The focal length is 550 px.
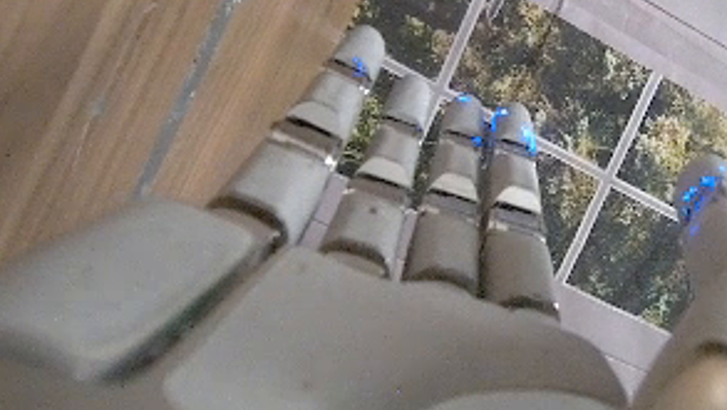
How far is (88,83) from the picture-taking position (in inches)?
9.73

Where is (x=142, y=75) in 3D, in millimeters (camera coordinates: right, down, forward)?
(-91, -54, 278)

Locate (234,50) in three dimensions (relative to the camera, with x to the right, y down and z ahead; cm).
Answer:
(-6.9, -8.3, 35.0)

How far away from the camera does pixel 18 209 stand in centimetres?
25.4

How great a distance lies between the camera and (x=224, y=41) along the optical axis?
0.331 meters

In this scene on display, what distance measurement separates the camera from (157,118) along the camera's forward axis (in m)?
0.311

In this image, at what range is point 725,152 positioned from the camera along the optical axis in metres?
0.510

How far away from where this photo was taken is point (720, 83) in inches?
19.51

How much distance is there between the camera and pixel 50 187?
0.870 ft

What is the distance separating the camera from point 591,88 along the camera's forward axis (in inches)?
20.58

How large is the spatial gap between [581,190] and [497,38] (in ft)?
0.558

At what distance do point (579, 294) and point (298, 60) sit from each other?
1.168 feet

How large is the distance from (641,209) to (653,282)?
7.8 centimetres

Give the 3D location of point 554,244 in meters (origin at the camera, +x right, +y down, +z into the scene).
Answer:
(0.201, 0.041, 0.565)

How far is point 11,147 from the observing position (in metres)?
0.229
